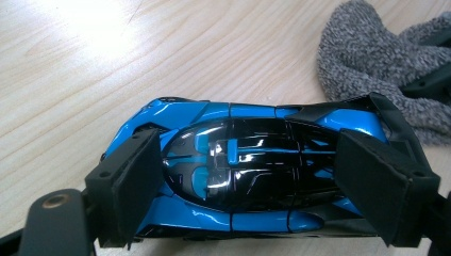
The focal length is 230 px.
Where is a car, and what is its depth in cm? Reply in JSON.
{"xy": [246, 158], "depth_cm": 9.6}
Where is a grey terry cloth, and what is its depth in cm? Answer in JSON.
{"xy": [371, 61], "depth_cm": 14.5}
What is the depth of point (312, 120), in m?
0.12
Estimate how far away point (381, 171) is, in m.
0.07
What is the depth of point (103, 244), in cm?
6.4
